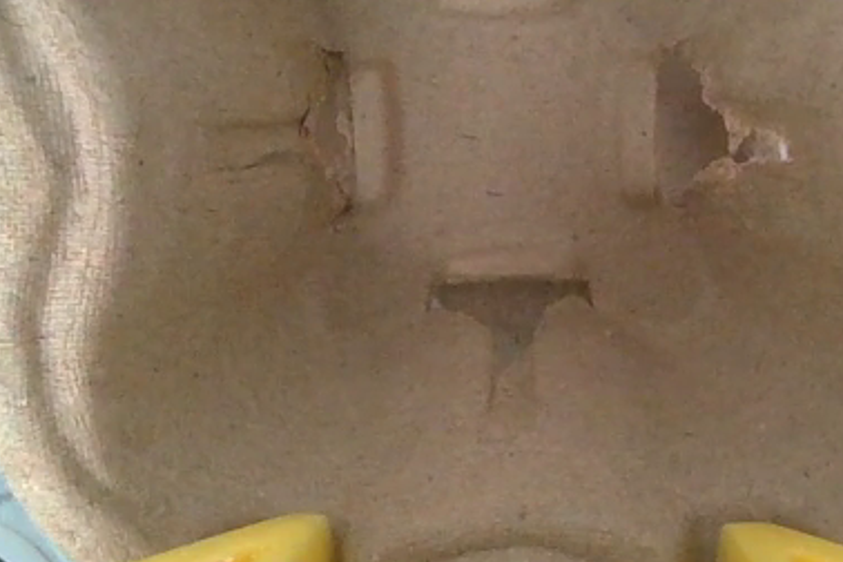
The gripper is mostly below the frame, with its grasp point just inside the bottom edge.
Question: how far are the fingertips from the brown pulp cup carrier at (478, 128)? Round it.
Answer: About 6 centimetres

